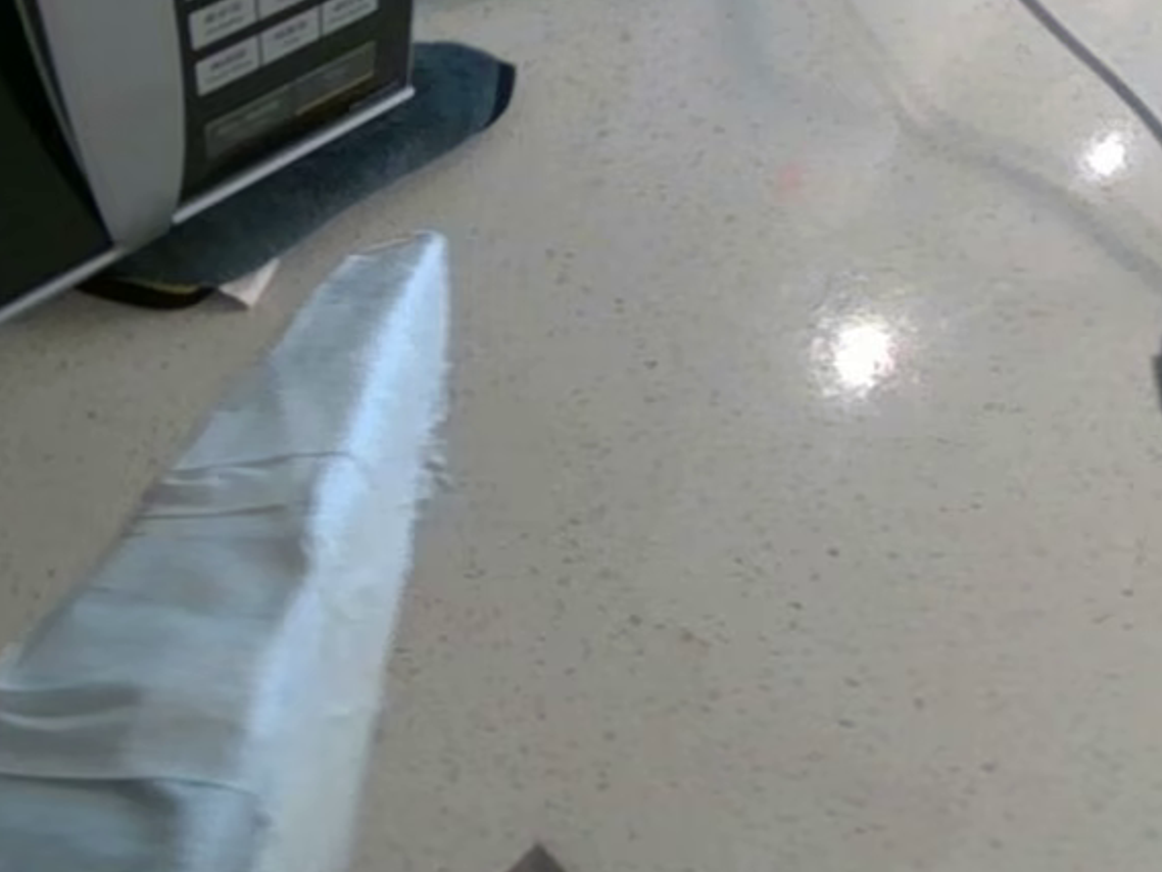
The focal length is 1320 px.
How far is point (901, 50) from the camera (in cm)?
60.7
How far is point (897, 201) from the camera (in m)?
0.562
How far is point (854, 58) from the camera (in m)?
0.598
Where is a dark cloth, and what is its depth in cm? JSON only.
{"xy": [235, 237], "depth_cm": 46.1}
